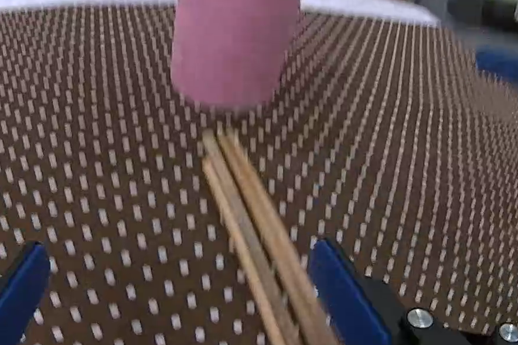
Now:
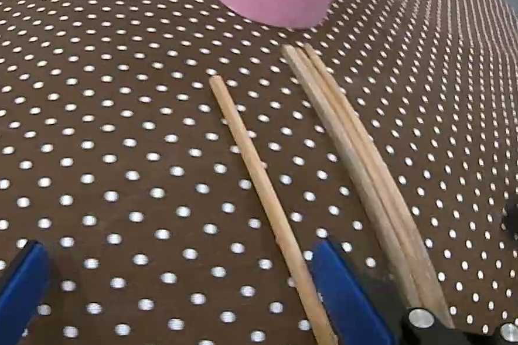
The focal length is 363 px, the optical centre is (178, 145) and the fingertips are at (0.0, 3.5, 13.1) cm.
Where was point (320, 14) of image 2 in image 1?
[267, 92]
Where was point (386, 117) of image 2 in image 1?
[323, 190]
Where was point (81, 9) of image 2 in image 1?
[50, 91]
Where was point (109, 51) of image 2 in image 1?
[77, 134]
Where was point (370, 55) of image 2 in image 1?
[313, 128]
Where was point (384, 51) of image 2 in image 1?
[328, 122]
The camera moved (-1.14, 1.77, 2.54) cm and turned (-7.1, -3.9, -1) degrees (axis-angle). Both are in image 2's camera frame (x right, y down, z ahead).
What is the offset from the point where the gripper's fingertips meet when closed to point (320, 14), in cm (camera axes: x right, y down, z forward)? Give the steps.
Same point in image 1: (267, 92)
Lens distortion: too large to triangulate
Depth ~ 19.8 cm
Right of the camera ~ 8.6 cm
Down from the camera ~ -8.0 cm
Offset = (right, down, depth) - fingertips = (8.6, -8.0, 19.8) - (0.0, 3.5, 13.1) = (8.6, -11.5, 6.7) cm
Is that point where the fingertips would close? no
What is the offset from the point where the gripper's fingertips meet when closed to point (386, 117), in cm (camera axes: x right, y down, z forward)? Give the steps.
Same point in image 1: (323, 190)
Lens distortion: too large to triangulate
Depth ~ 15.9 cm
Right of the camera ~ 10.4 cm
Down from the camera ~ -1.4 cm
Offset = (right, down, depth) - fingertips = (10.4, -1.4, 15.9) - (0.0, 3.5, 13.1) = (10.4, -4.9, 2.8) cm
Is that point where the fingertips would close? no
